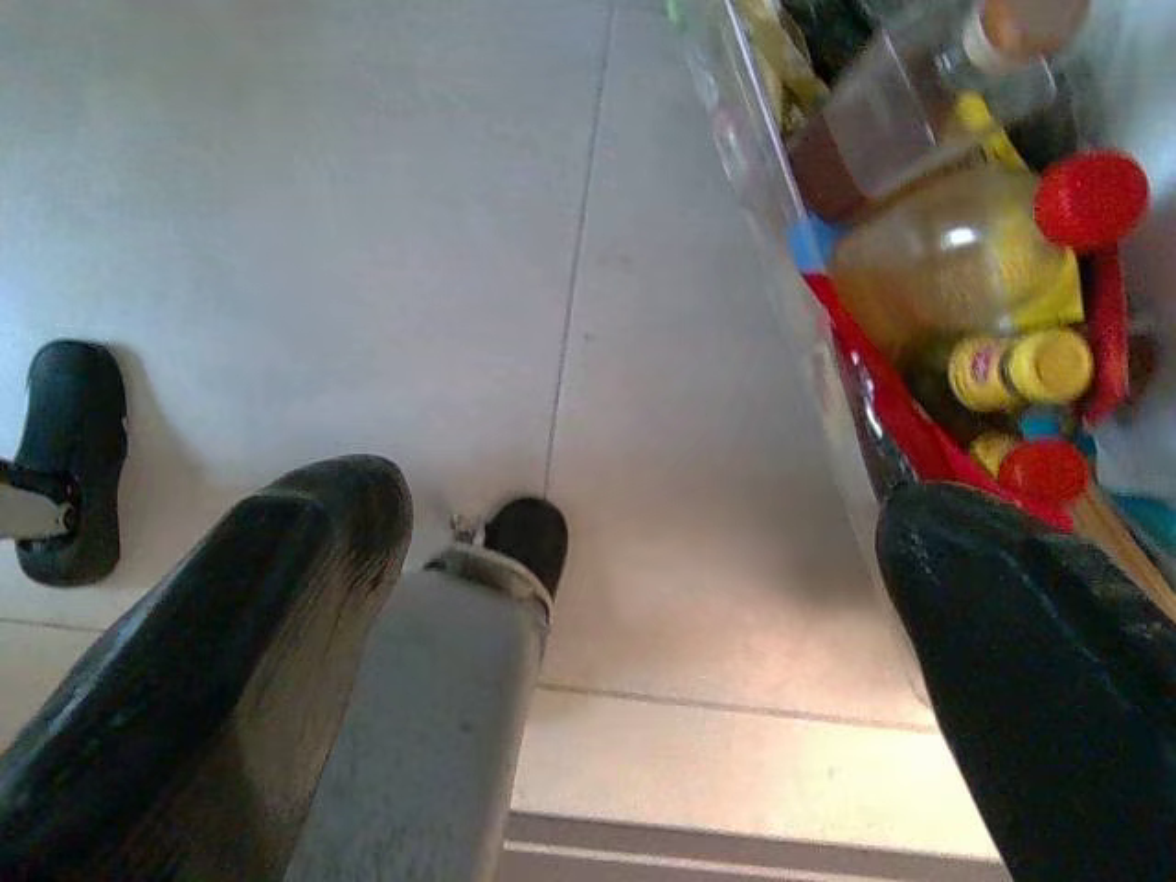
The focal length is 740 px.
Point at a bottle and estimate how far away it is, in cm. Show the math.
Pixel: (958, 261)
Edge pixels: (933, 180), (969, 332)
Size in pixels = sqrt((969 - 933)^2 + (332 - 180)^2) = 156 px
Real size: about 6.6 cm
Distance from the camera = focal length * real size / size in pixels = 740 * 6.6 / 156 = 31.3 cm
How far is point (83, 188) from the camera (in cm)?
60.3
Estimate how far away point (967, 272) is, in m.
0.303
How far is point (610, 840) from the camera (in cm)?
65.2
